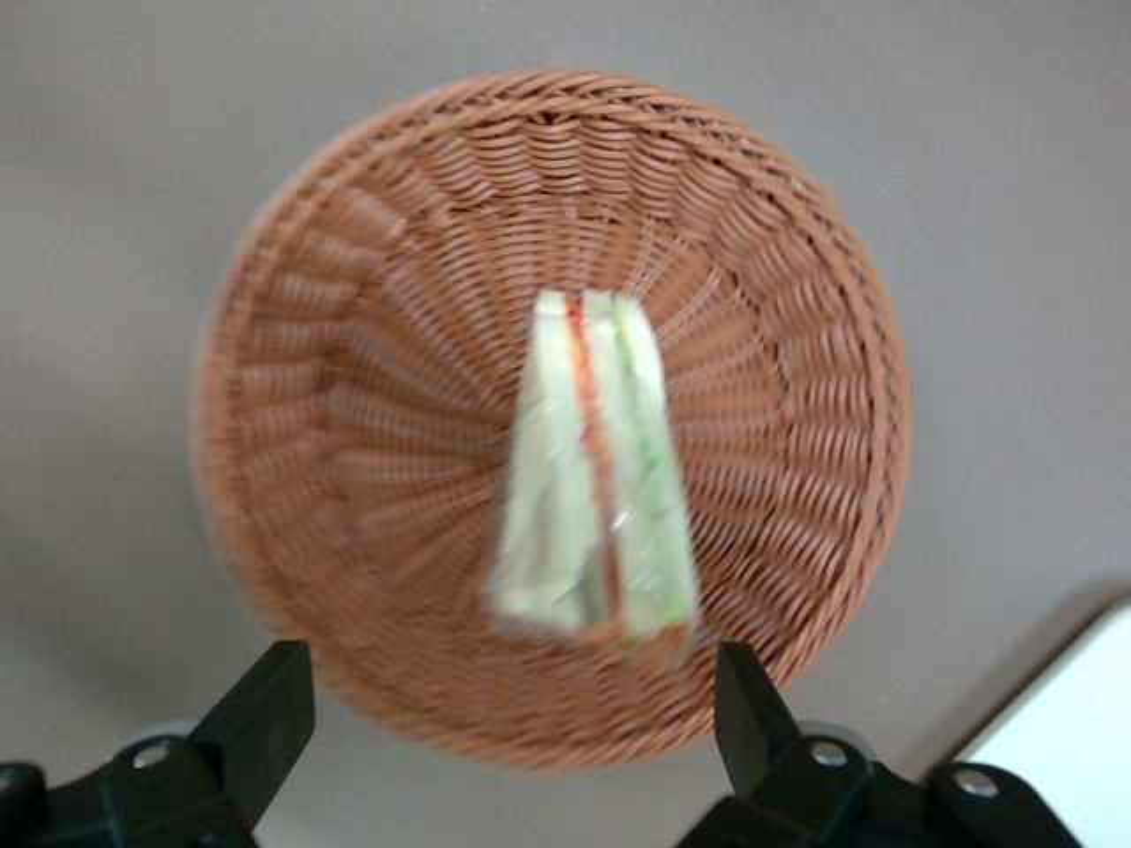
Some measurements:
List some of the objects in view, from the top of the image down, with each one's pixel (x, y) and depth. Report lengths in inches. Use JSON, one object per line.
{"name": "brown wicker basket", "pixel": [361, 359], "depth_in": 12.5}
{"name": "wrapped sandwich", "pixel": [594, 543], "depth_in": 8.7}
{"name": "white rectangular object", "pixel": [1068, 734], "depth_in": 13.8}

